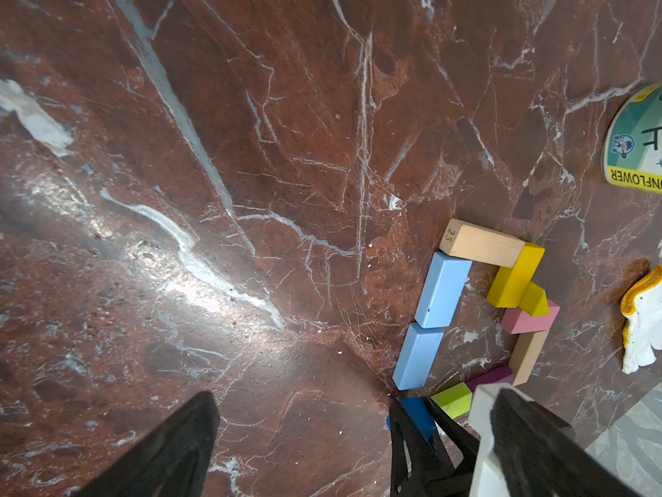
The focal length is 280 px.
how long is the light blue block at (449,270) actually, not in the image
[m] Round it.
0.06
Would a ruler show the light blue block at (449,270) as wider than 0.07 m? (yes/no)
No
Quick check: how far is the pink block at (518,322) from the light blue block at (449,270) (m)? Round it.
0.12
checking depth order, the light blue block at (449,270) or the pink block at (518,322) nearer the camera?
light blue block
